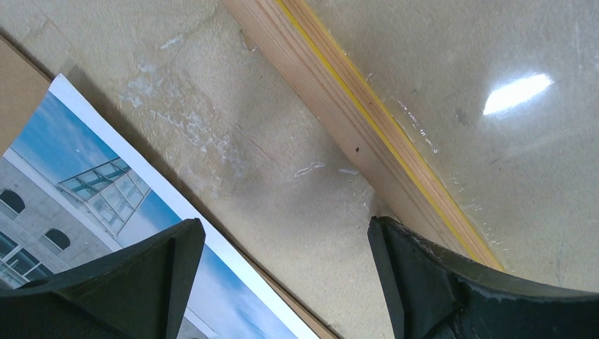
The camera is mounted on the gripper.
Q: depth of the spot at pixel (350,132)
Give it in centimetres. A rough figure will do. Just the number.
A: 13
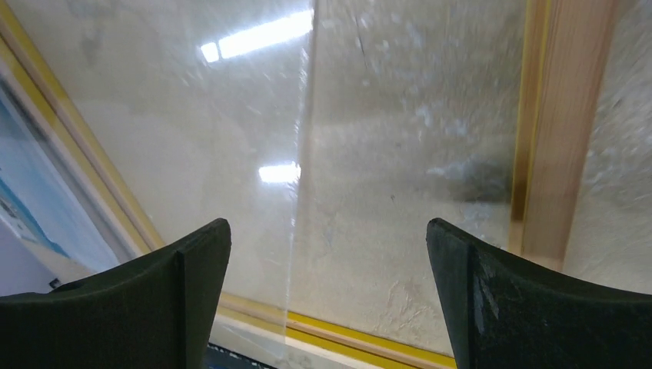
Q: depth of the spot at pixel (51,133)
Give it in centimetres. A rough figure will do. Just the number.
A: 29
